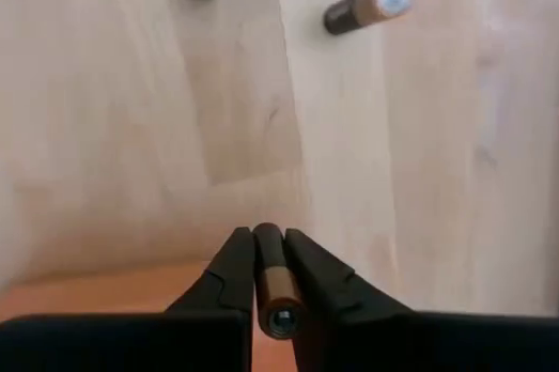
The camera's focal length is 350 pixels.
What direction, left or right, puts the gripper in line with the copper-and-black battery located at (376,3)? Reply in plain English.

The lateral correction needed for the copper-and-black battery located at (376,3) is to the right.

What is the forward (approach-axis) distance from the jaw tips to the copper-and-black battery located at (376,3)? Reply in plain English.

Ignoring sideways offset, the copper-and-black battery located at (376,3) is ahead of the fingertips along the approach axis by 34 millimeters.

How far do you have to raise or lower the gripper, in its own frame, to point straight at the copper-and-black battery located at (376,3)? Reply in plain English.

In the gripper frame, the vertical correction needed to align with the copper-and-black battery located at (376,3) is 71 millimeters up.

